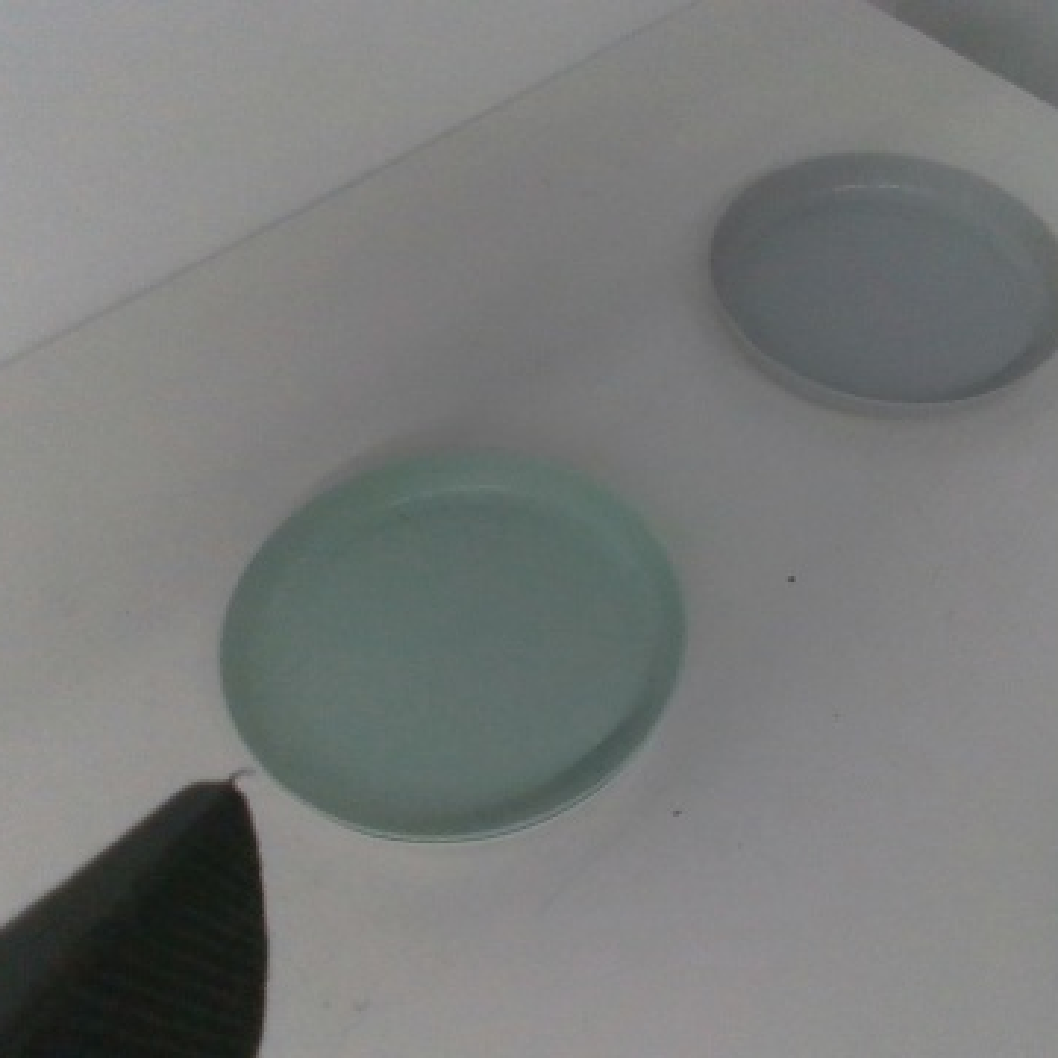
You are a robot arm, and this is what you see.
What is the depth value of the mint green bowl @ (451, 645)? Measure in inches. 22.5
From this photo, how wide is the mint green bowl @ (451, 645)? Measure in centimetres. 19.0
